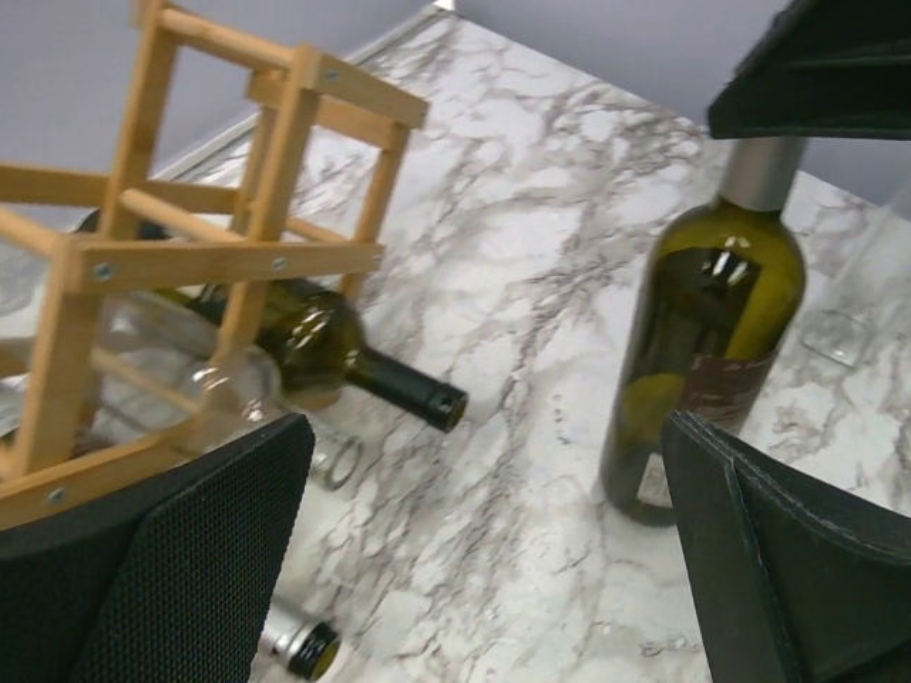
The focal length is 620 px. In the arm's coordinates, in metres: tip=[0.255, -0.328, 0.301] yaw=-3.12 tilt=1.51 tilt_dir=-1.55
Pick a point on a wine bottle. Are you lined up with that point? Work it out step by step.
Wine bottle: pixel (725, 278)
Where the gripper would land, going straight down: (492, 651)
Offset right in the picture ≈ 0.100 m
Offset up in the picture ≈ 0.108 m
Picture right, in the arm's axes = (cos(yaw), sin(yaw)) = (cos(-3.12), sin(-3.12)) = (-1.000, -0.022)
Picture up, in the arm's axes = (-sin(yaw), cos(yaw)) = (0.022, -1.000)
Move = offset right · picture right + offset up · picture up = 0.100 · (-1.000, -0.022) + 0.108 · (0.022, -1.000) = (-0.098, -0.110) m
New position = tip + move = (0.255, -0.328) + (-0.098, -0.110) = (0.157, -0.438) m
Distance to move = √((-0.098)² + (-0.110)²) = 0.147 m
Lined up (within 0.02 m)? 0.147 ≥ 0.02, so no
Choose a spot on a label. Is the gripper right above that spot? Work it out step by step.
Label: pixel (725, 380)
Where the gripper would land, going straight down: (492, 651)
Offset right in the picture ≈ 0.110 m
Offset up in the picture ≈ 0.087 m
Picture right, in the arm's axes = (cos(yaw), sin(yaw)) = (cos(-3.12), sin(-3.12)) = (-1.000, -0.022)
Picture up, in the arm's axes = (-sin(yaw), cos(yaw)) = (0.022, -1.000)
Move = offset right · picture right + offset up · picture up = 0.110 · (-1.000, -0.022) + 0.087 · (0.022, -1.000) = (-0.108, -0.089) m
New position = tip + move = (0.255, -0.328) + (-0.108, -0.089) = (0.147, -0.417) m
Distance to move = √((-0.108)² + (-0.089)²) = 0.140 m
Lined up (within 0.02 m)? 0.140 ≥ 0.02, so no
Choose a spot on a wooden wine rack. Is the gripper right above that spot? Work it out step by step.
Wooden wine rack: pixel (311, 91)
Where the gripper would land, going straight down: (492, 651)
Offset right in the picture ≈ -0.096 m
Offset up in the picture ≈ 0.224 m
Picture right, in the arm's axes = (cos(yaw), sin(yaw)) = (cos(-3.12), sin(-3.12)) = (-1.000, -0.022)
Picture up, in the arm's axes = (-sin(yaw), cos(yaw)) = (0.022, -1.000)
Move = offset right · picture right + offset up · picture up = -0.096 · (-1.000, -0.022) + 0.224 · (0.022, -1.000) = (0.101, -0.222) m
New position = tip + move = (0.255, -0.328) + (0.101, -0.222) = (0.356, -0.550) m
Distance to move = √(0.101² + (-0.222)²) = 0.244 m
Lined up (within 0.02 m)? 0.244 ≥ 0.02, so no
